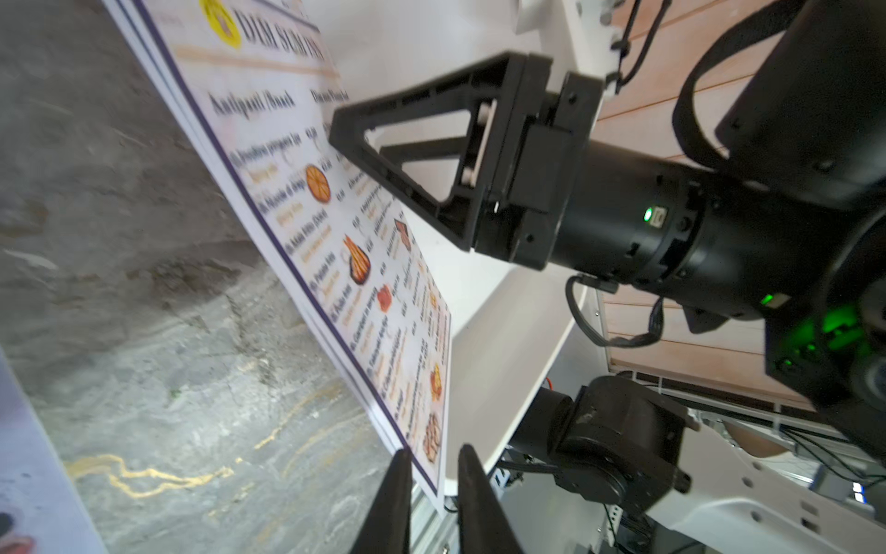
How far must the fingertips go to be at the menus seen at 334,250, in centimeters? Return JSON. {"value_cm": 7.5}
